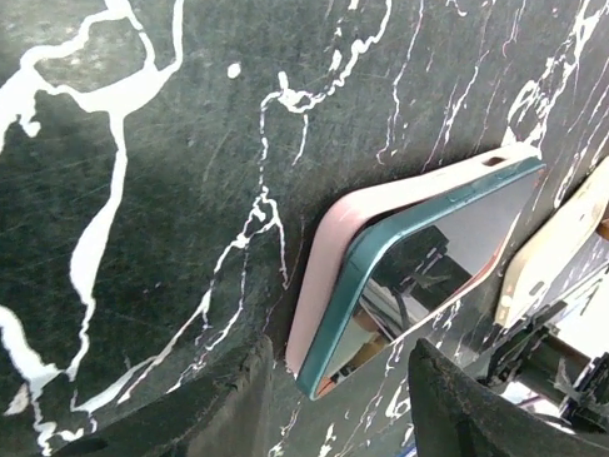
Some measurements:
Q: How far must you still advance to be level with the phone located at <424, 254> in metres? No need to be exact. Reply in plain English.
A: I'd say 0.04 meters.
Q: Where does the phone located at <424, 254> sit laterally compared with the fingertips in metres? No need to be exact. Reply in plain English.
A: Maybe 0.03 meters right.
